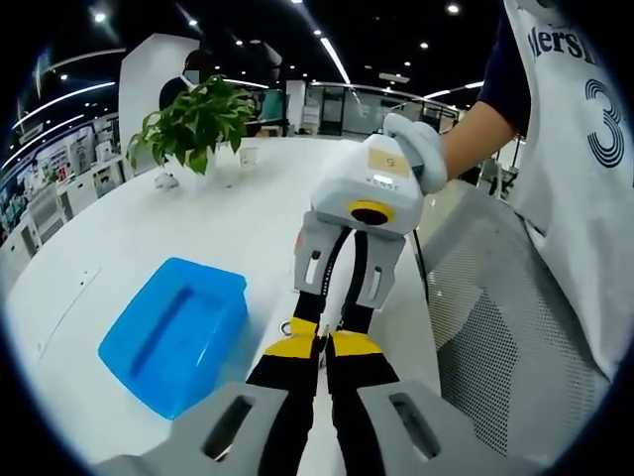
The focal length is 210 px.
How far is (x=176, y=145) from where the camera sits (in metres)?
0.401

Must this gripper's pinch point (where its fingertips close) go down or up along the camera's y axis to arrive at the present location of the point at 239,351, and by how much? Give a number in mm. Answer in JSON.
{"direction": "down", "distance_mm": 61}

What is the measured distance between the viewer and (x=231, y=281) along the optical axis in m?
0.209

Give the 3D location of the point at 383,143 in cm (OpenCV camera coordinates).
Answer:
(3.9, -5.9, 11.5)

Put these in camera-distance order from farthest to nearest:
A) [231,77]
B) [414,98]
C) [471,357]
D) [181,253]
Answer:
[414,98] > [231,77] > [181,253] > [471,357]

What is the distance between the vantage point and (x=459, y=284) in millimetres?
265

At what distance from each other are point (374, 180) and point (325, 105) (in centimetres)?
650.3

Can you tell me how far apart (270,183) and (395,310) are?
1.644 ft

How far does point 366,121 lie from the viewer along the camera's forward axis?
5.346 meters

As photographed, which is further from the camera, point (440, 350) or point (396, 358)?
point (440, 350)

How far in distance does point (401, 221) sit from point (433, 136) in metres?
0.062

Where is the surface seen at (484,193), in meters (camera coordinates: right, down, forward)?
(0.255, -0.070, 0.244)

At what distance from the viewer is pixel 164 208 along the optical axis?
44.4 cm

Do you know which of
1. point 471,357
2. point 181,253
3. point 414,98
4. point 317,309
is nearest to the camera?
point 317,309

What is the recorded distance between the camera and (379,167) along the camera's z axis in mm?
107

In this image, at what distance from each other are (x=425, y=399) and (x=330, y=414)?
0.484ft

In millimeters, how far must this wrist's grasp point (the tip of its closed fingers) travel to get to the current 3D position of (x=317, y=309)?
40

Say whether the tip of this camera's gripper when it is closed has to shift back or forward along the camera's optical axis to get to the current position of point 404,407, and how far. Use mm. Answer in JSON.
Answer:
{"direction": "back", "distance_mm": 70}

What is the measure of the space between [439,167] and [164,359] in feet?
1.005

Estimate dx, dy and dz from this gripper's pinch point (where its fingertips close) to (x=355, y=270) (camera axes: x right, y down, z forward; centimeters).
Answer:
(2.6, -3.3, 5.5)

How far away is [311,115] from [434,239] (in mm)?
6360

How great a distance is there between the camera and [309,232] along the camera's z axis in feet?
0.544

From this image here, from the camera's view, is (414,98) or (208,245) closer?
(208,245)

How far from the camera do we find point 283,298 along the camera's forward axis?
0.257 metres

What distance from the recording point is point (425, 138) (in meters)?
0.110

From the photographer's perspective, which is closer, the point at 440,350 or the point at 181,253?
the point at 440,350

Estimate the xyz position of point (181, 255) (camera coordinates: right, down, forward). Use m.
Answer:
(-0.240, 0.028, 0.305)
